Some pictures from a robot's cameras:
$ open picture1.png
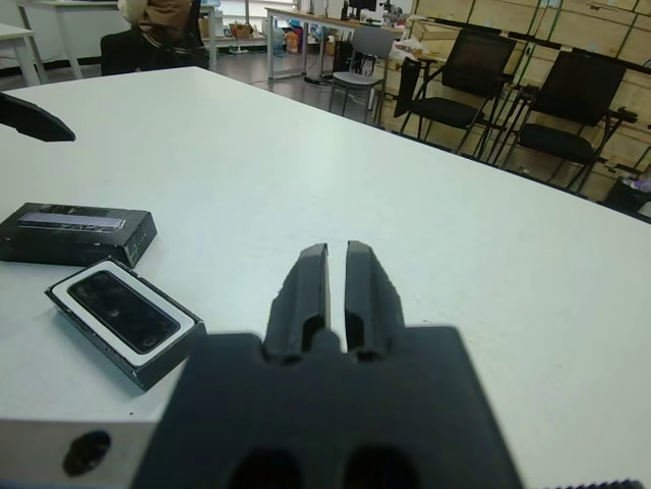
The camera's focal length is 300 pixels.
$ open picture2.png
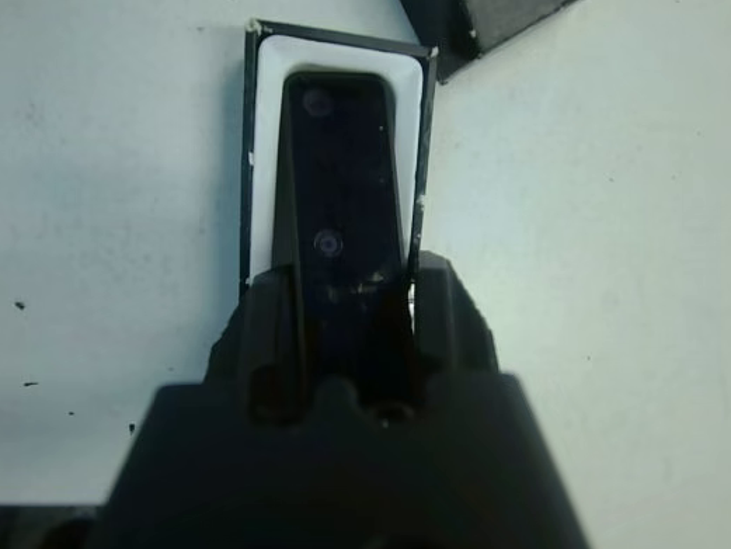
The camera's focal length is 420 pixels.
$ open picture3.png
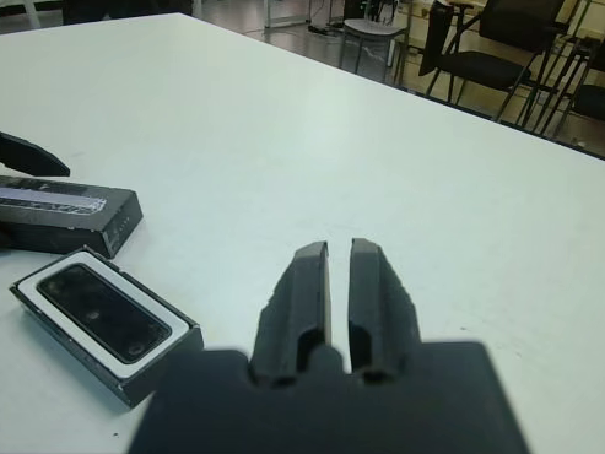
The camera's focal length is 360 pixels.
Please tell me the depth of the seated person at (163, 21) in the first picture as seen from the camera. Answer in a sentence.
By my estimate, the seated person at (163, 21) in the first picture is 1.73 m from the camera.

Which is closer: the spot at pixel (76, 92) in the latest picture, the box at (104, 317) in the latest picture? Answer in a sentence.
Measured from the camera, the closer of the spot at pixel (76, 92) in the latest picture and the box at (104, 317) in the latest picture is the box at (104, 317) in the latest picture.

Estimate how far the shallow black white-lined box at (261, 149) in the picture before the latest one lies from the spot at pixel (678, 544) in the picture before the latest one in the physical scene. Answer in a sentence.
The distance from the spot at pixel (678, 544) in the picture before the latest one to the shallow black white-lined box at (261, 149) in the picture before the latest one is 0.26 m.

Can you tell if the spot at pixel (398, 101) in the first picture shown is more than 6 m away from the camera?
no

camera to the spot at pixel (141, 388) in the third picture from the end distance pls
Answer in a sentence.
The distance between the lens and the spot at pixel (141, 388) in the third picture from the end is 0.19 m.

